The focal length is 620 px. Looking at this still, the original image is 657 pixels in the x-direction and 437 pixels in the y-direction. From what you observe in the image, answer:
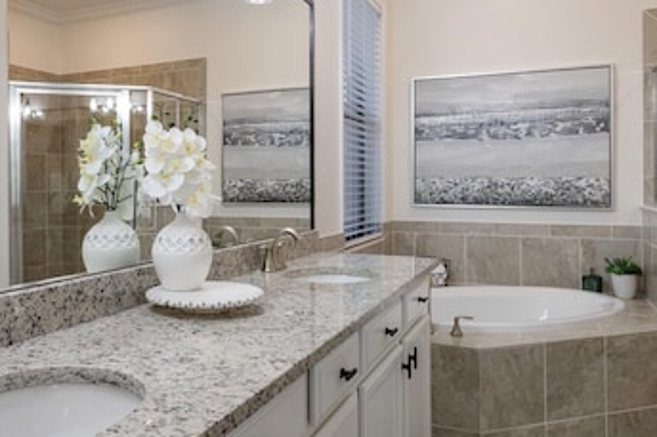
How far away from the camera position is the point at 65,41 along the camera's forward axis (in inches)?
49.8

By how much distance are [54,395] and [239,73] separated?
1.37 m

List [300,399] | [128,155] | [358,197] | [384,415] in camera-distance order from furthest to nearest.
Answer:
1. [358,197]
2. [384,415]
3. [128,155]
4. [300,399]

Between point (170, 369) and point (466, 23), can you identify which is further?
point (466, 23)

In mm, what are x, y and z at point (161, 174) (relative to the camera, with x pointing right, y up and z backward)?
(-405, 106, -1446)

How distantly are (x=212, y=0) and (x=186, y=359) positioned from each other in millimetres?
1261

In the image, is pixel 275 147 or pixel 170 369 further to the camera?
pixel 275 147

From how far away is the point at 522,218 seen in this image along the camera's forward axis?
3.81m

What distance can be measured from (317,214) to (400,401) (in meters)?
0.97

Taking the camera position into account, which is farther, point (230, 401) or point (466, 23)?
point (466, 23)

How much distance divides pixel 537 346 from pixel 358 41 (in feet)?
5.72

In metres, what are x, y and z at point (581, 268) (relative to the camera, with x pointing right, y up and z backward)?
(1.38, -0.27, -3.72)

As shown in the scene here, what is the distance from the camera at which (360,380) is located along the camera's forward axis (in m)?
1.51

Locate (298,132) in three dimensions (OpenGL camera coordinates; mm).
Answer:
(-124, 340, -2431)

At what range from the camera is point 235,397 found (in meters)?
0.86

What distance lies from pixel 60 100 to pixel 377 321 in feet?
3.11

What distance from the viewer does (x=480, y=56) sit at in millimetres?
3834

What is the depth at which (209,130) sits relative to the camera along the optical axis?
187 centimetres

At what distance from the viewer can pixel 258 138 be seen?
2.15 m

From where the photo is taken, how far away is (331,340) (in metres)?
1.23

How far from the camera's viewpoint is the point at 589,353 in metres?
2.74

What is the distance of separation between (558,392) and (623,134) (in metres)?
1.66

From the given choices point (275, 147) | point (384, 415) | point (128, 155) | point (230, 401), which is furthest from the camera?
point (275, 147)
